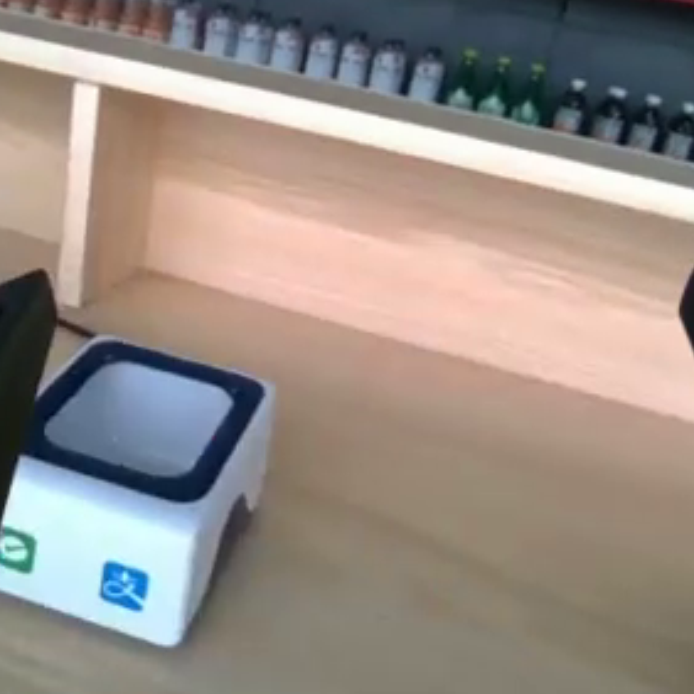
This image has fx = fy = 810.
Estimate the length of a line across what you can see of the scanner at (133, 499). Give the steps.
Physical size ≈ 12.5 cm
Opposite edges: (98, 624), (173, 358)
Apparent size = √((173 − 98)² + (624 − 358)²) = 276 px
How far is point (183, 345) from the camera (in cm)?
56.0
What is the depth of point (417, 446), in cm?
49.6
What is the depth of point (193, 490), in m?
0.311
